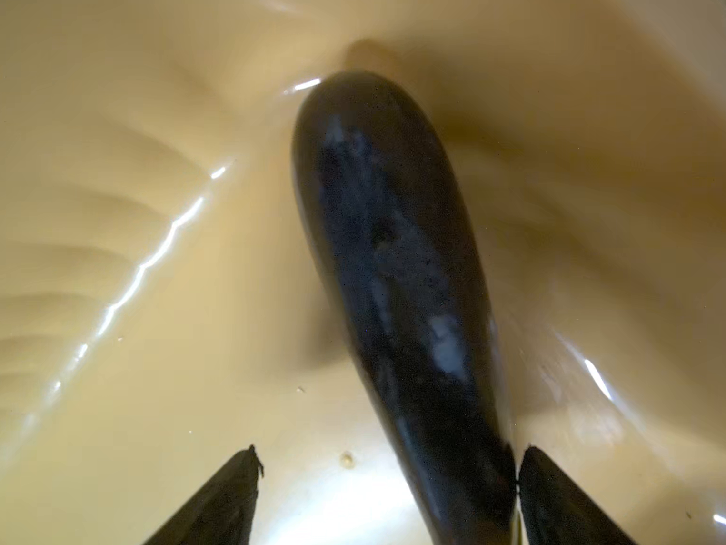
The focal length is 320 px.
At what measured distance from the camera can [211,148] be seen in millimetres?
108

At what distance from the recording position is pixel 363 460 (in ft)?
0.39

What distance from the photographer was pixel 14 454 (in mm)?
149

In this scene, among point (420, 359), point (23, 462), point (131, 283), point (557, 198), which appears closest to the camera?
point (420, 359)

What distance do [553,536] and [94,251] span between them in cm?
15.2

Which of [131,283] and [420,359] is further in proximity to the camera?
[131,283]

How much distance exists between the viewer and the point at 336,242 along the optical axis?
0.08 meters

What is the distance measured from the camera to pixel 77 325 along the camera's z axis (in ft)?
0.42

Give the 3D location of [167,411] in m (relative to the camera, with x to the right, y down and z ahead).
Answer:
(-0.078, 0.052, 0.132)

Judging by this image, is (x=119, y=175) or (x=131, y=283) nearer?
(x=119, y=175)

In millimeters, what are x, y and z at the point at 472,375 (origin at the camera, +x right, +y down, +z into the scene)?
(27, 23, 75)

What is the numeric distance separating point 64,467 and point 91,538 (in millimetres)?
33

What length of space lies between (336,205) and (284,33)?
0.05 meters

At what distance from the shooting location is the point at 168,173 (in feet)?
0.35

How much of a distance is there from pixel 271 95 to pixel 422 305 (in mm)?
78

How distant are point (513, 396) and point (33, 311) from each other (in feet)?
0.54

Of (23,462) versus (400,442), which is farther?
(23,462)

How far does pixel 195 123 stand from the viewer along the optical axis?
10.0 cm

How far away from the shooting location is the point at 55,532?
5.92 inches

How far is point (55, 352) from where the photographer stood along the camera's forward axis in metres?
0.13

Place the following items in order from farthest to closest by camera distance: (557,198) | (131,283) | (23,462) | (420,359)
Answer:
1. (23,462)
2. (131,283)
3. (557,198)
4. (420,359)

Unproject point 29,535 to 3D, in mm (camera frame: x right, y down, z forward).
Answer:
(-153, 113, 153)

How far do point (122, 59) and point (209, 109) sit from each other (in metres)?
0.02
